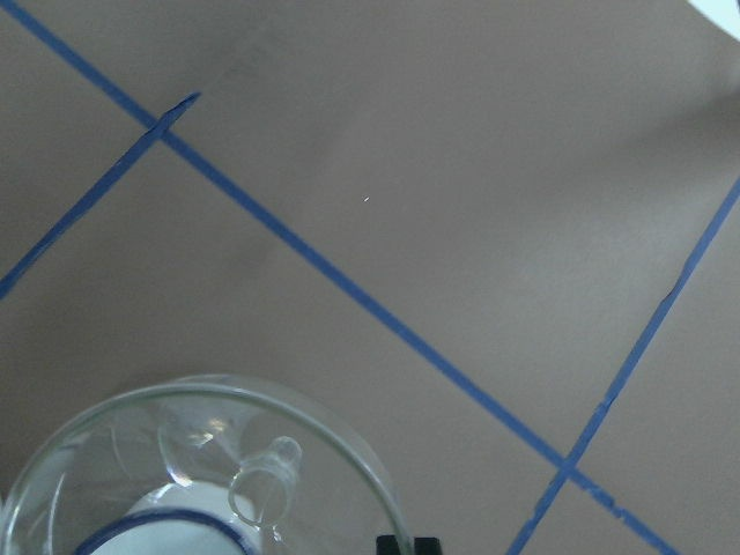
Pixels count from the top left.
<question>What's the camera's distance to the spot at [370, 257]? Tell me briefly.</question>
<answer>Depth: 400 millimeters.</answer>
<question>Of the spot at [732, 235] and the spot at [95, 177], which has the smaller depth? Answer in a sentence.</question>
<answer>That would be the spot at [95, 177].</answer>
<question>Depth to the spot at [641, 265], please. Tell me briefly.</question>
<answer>Estimated at 441 millimeters.</answer>
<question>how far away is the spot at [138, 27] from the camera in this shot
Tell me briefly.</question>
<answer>372 millimeters from the camera.</answer>
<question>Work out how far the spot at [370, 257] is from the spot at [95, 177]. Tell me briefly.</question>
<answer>Somewhere around 193 millimeters.</answer>
